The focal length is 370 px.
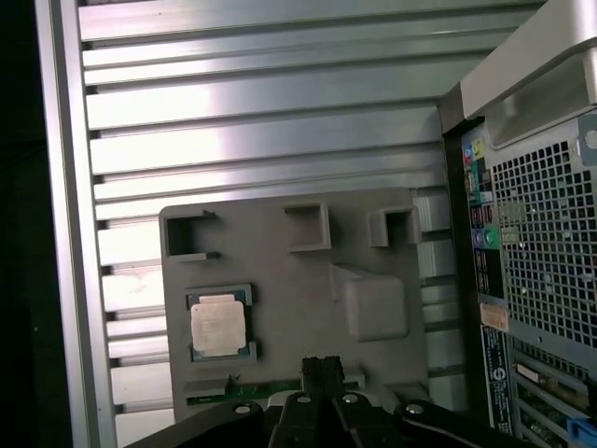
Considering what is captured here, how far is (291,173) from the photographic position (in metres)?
0.32

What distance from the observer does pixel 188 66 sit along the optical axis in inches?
12.79

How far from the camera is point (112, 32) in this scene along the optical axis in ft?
1.07

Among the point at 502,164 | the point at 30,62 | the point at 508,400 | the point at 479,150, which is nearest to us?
the point at 502,164

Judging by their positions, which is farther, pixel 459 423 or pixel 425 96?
pixel 425 96

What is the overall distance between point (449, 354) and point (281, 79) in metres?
0.28

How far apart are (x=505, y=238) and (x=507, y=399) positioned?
14.4 centimetres

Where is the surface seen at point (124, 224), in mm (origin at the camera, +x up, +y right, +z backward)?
(4, -151, -322)

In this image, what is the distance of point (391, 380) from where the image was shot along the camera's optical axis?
315mm

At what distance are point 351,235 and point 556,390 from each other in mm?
176

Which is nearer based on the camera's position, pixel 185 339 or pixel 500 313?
pixel 500 313

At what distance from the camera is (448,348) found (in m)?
0.32

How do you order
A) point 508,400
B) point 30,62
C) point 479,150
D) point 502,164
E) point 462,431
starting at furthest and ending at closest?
point 30,62
point 508,400
point 479,150
point 502,164
point 462,431

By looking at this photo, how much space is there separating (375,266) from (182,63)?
0.25m

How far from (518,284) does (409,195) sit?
0.362ft

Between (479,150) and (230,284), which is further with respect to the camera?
(230,284)

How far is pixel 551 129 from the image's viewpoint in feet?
0.68

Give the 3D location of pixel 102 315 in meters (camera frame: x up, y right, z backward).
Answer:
(-0.074, -0.169, -0.317)

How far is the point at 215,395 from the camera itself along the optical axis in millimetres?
290

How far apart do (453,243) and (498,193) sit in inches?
2.31

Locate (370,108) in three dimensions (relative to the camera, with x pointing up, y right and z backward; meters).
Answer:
(0.106, 0.065, -0.326)

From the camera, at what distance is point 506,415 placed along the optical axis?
0.30 meters

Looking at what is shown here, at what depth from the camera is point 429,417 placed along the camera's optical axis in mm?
101
